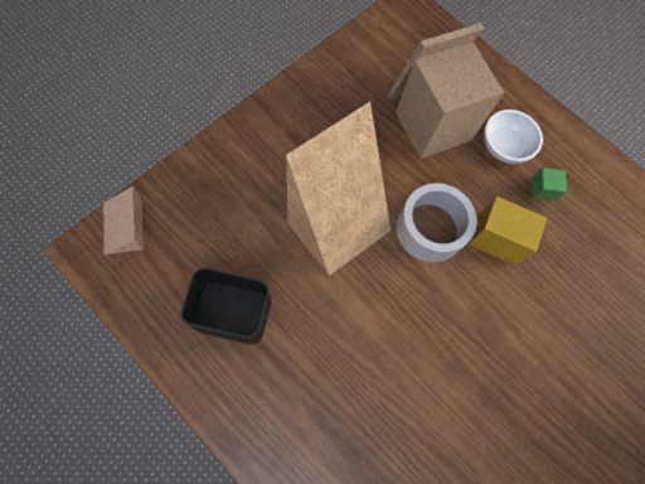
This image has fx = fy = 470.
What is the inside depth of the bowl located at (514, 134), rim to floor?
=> approximately 1 inch
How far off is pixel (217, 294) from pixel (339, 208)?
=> approximately 8 inches
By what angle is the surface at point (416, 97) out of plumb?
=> approximately 0°
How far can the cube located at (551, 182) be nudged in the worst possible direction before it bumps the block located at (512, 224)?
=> approximately 2 inches
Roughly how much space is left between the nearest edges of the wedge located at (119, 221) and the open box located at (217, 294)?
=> approximately 4 inches
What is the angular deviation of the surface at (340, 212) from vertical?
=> approximately 26°
